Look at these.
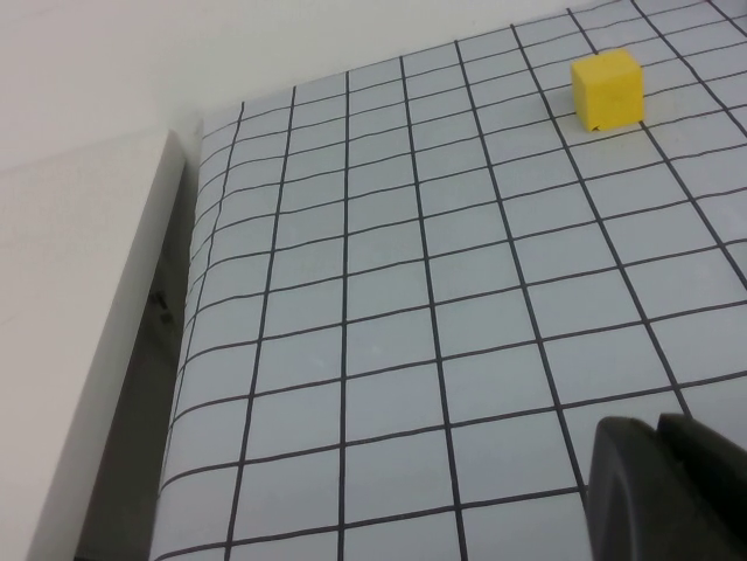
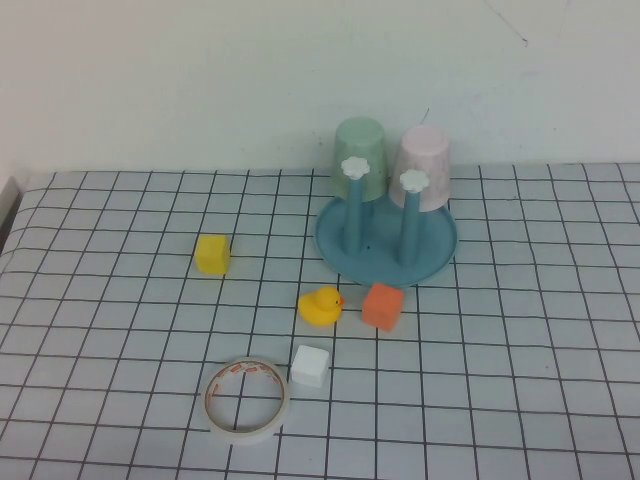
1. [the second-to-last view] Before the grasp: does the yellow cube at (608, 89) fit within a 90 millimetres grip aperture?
Yes
